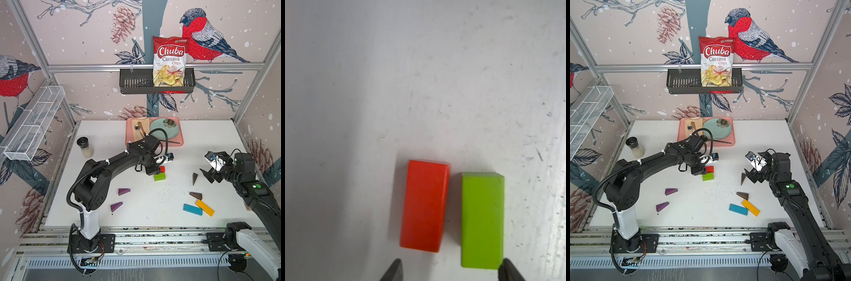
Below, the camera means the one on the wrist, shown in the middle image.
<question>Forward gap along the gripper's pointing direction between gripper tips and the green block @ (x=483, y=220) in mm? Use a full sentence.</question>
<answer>In the gripper's forward direction, the gap from the tips to the green block @ (x=483, y=220) measures 37 mm.</answer>
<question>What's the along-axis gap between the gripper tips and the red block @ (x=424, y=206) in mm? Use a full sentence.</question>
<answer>The along-axis distance from the fingertips to the red block @ (x=424, y=206) works out to 43 mm.</answer>
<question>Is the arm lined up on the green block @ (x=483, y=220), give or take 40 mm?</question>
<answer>Yes.</answer>
